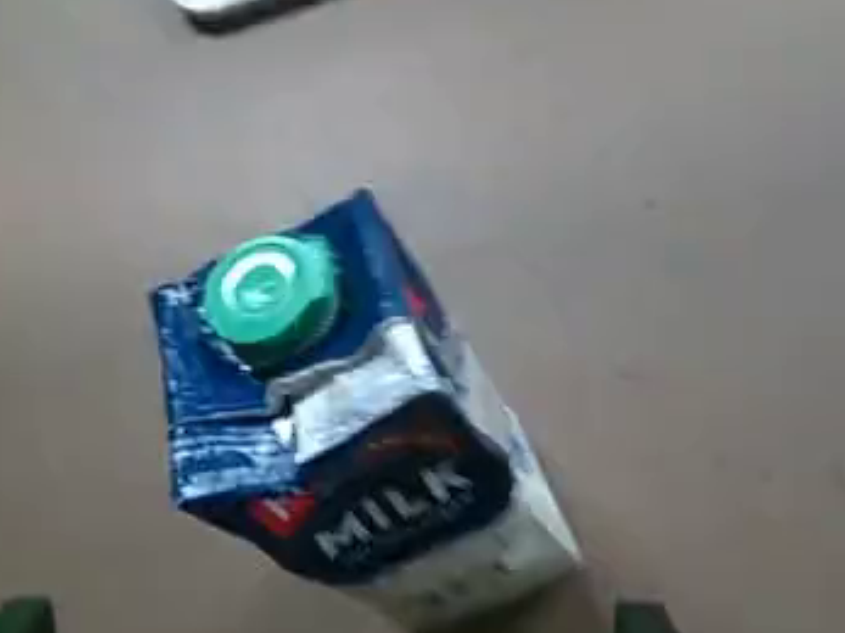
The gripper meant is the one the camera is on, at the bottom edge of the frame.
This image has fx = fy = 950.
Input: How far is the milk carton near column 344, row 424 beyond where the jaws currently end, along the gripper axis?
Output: 5.4 centimeters
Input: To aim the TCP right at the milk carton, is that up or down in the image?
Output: Up
